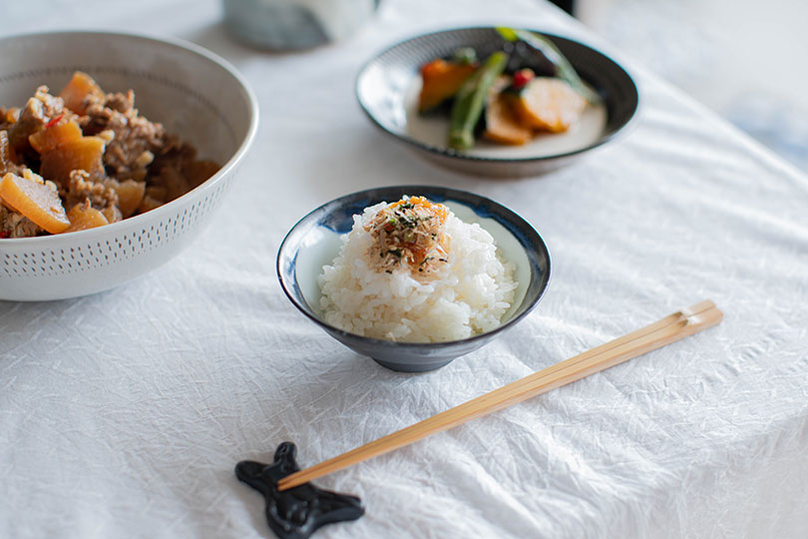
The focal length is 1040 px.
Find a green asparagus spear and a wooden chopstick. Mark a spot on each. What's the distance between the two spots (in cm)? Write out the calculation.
Green asparagus spear: at (553, 59), depth ~ 59.2 cm
Wooden chopstick: at (529, 386), depth ~ 42.1 cm
Gap in the image plane ~ 17.1 cm
Depth gap = 59.2 - 42.1 = 17.1 cm
Straight-line distance = sqrt(gap in the image plane**2 + depth gap**2) = sqrt(17.1**2 + 17.1**2) = 24.2 cm
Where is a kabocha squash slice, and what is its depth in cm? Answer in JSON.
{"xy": [549, 105], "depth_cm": 56.7}
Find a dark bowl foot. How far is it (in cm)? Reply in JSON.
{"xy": [412, 365], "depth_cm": 42.2}
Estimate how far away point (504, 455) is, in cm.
40.4
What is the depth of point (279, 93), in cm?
61.2
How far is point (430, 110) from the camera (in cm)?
58.6
